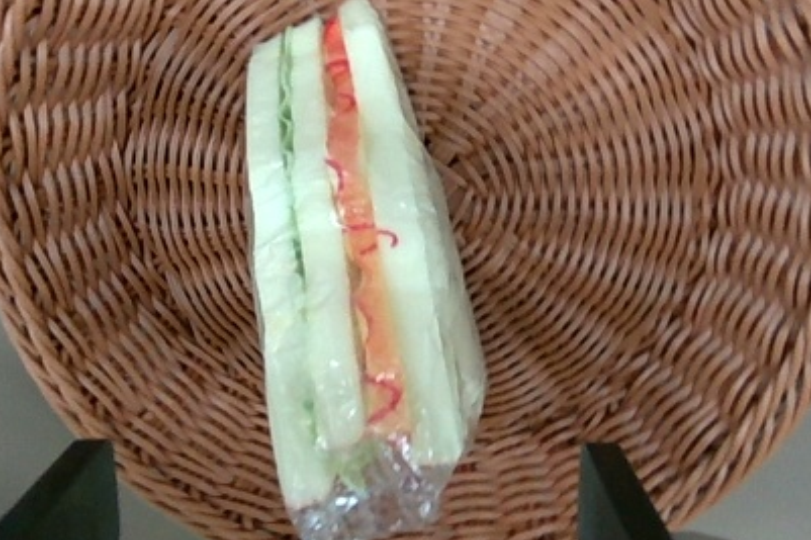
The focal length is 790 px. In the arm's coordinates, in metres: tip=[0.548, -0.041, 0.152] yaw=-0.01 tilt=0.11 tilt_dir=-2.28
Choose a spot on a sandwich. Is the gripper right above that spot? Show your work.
Sandwich: at (354, 274)
Spot straight below the gripper: (372, 379)
Error right in the picture ≈ -0.006 m
Error up in the picture ≈ 0.021 m
Picture right, in the arm's axes = (cos(yaw), sin(yaw)) = (cos(-0.01), sin(-0.01)) = (1.000, -0.010)
Picture up, in the arm's axes = (-sin(yaw), cos(yaw)) = (0.010, 1.000)
Move = error right * picture right + error up * picture up = -0.006 * (1.000, -0.010) + 0.021 * (0.010, 1.000) = (-0.006, 0.021) m
Target = tip + move = (0.548, -0.041) + (-0.006, 0.021) = (0.542, -0.020) m
Distance to move = sqrt((-0.006)^2 + 0.021^2) = 0.022 m
Lined up (within 0.02 m)? 0.022 >= 0.02, so no
